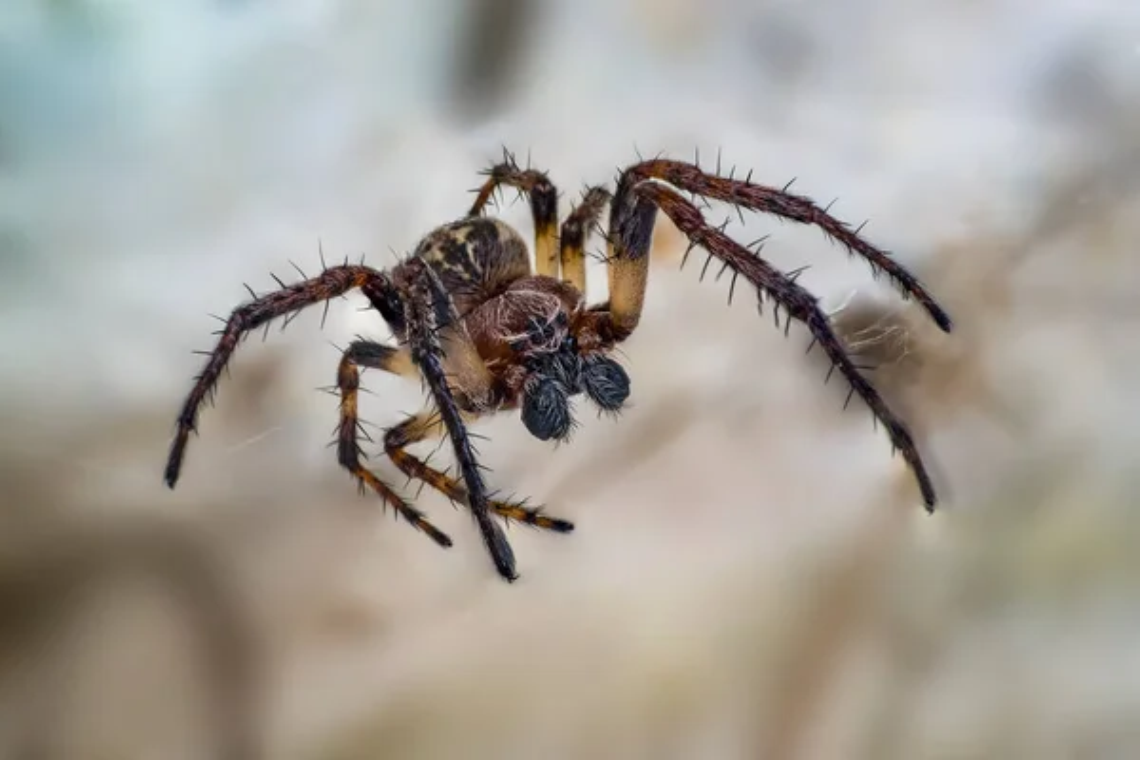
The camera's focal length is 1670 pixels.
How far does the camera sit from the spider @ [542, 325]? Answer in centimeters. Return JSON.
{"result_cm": 5.2}
